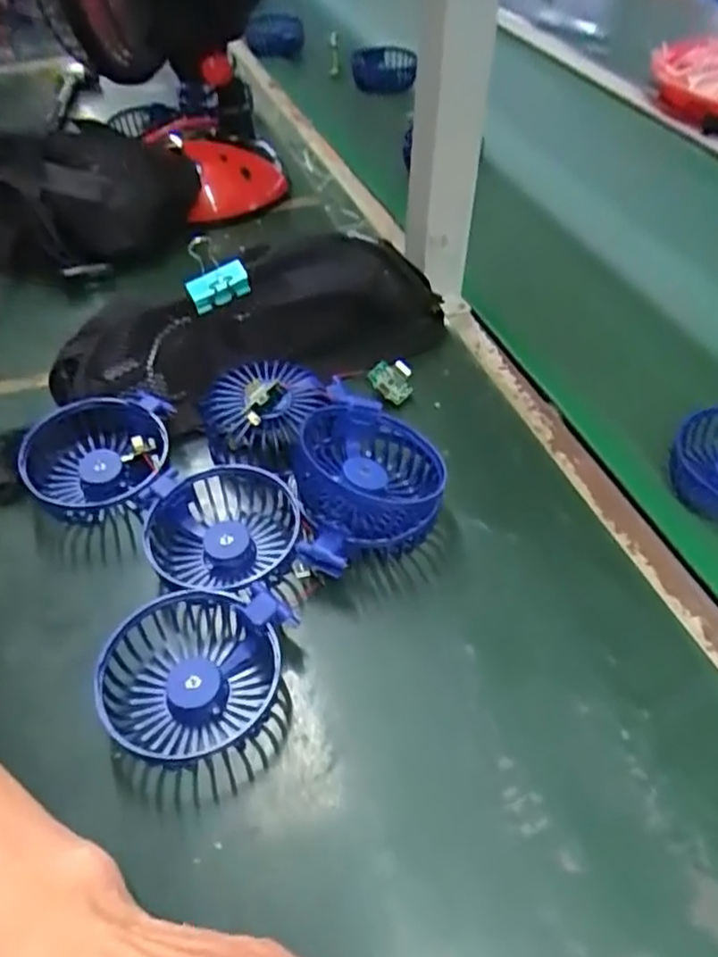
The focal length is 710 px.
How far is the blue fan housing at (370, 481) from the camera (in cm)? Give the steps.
Opposite edges: (339, 383), (340, 558)
Actual size ≈ 10.7 cm
Size in pixels = sqrt((340 - 339)^2 + (558 - 383)^2) = 175 px
Depth = focal length * actual size / size in pixels = 710 * 10.7 / 175 = 43.4 cm
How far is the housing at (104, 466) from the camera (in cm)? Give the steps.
Opposite edges: (16, 458), (169, 458)
Actual size ≈ 10.1 cm
Size in pixels = 169 - 16 = 153 px
Depth = focal length * actual size / size in pixels = 710 * 10.1 / 153 = 46.9 cm
